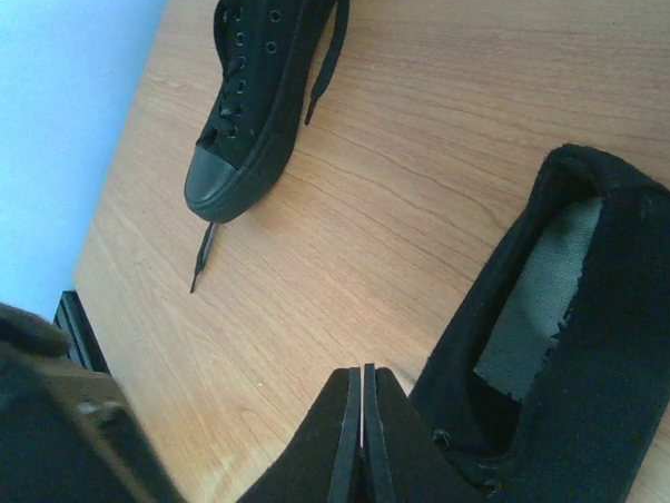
**Question:** Right or left: which direction should I push the printed insole to close its gap with the photo's centre line?
**Answer:** left

**Question:** With x increasing rightward, is the step dx from the printed insole to the image centre positive?
**Answer:** no

**Question:** To approach the shoe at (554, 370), should a gripper at the image's centre head left or right in the picture?
**Answer:** right

**Question:** Which edge of the image, right or left, is the gripper closer to than the shoe is?
**Answer:** left

